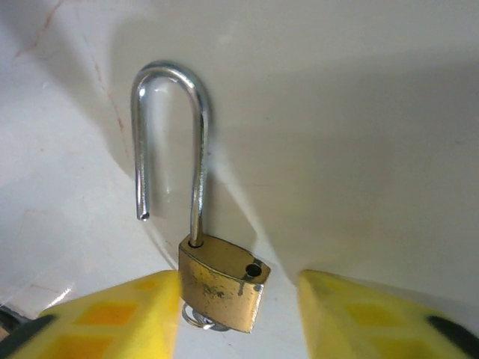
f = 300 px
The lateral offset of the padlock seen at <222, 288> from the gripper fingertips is 0.006 m left.
